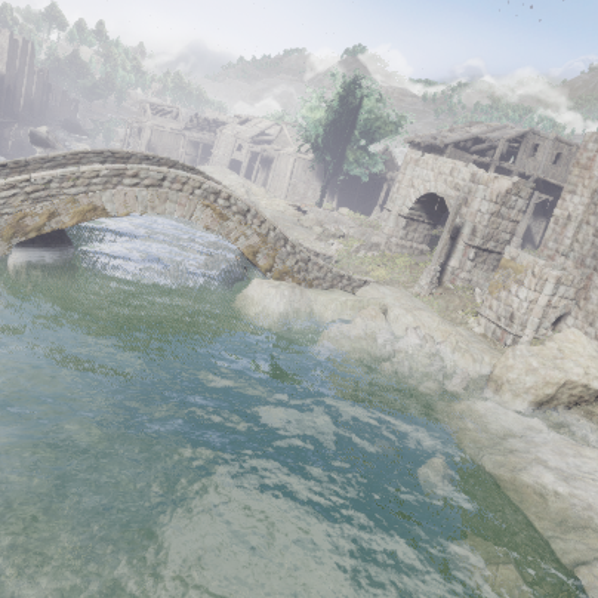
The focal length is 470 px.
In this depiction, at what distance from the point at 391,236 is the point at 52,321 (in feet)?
64.5

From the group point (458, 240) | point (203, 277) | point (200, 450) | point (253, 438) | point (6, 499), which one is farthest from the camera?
point (458, 240)

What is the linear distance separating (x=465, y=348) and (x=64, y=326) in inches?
544

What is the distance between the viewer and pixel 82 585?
7639 millimetres

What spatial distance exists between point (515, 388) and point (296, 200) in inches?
1578

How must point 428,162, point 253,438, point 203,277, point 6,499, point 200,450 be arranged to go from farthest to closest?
point 428,162, point 203,277, point 253,438, point 200,450, point 6,499

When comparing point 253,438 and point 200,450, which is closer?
point 200,450

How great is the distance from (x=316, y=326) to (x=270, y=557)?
1110cm

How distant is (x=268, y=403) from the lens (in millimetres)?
13764

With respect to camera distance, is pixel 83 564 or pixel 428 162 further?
pixel 428 162

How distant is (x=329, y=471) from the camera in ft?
37.6

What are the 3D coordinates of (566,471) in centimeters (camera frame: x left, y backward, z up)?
(-654, -1143, -418)

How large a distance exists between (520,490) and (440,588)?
149 inches

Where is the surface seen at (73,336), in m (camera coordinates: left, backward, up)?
(6.63, -14.48, -1.07)

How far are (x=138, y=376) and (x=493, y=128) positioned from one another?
33365mm

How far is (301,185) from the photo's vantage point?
51.4 metres

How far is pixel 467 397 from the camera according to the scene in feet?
48.7

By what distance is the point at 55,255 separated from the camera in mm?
17354

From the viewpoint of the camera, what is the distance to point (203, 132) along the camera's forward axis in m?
76.6

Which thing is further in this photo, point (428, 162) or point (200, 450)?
point (428, 162)

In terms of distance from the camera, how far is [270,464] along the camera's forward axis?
37.0ft

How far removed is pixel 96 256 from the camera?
22.0 metres

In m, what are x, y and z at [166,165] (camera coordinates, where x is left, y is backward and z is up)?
(5.68, -20.59, 5.86)
